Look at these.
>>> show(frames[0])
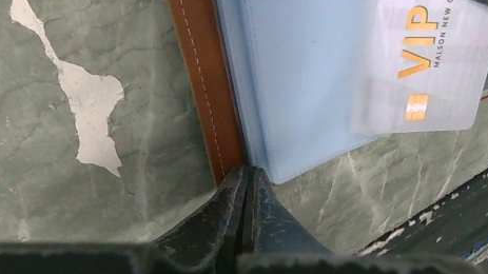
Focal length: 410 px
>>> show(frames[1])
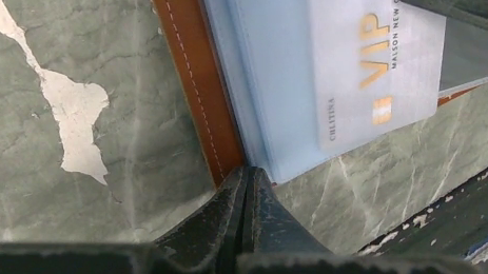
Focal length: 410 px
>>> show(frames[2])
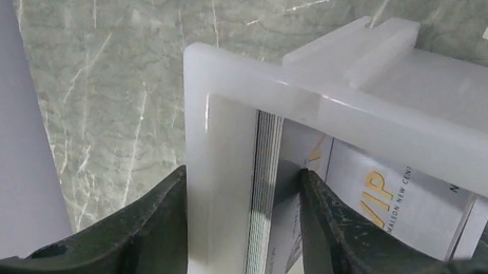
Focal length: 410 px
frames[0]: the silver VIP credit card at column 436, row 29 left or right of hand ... right
